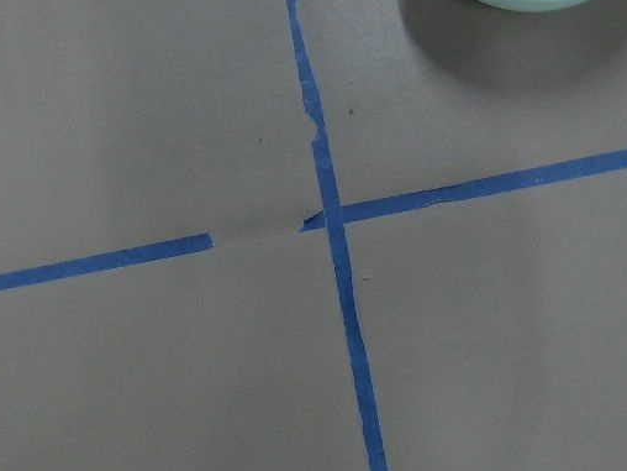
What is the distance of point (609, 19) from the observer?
31.1 centimetres

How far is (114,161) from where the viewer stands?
1.119ft

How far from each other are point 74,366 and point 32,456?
0.059 m

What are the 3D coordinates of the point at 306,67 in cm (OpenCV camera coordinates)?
(-0.4, -9.8, 33.0)

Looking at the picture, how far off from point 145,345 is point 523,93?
0.258 m

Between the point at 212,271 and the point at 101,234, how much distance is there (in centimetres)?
7.2

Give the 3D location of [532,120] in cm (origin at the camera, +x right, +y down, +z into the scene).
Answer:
(12.0, -6.3, 31.3)

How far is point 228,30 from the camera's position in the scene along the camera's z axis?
1.106ft

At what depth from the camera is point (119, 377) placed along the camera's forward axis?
0.334 meters

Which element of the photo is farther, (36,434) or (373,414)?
(36,434)

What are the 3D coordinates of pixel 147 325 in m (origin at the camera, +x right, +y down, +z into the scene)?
(-0.097, 0.053, 0.333)

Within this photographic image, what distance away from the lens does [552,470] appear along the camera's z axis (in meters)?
0.303

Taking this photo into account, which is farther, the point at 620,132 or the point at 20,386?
the point at 20,386

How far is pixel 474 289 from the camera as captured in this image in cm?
31.3

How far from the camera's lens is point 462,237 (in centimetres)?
31.5

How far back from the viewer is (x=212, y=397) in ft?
1.072

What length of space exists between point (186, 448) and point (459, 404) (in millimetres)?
155

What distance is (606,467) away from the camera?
30.0 cm

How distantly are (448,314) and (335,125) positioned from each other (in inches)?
4.85

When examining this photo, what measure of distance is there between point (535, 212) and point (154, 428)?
246 mm
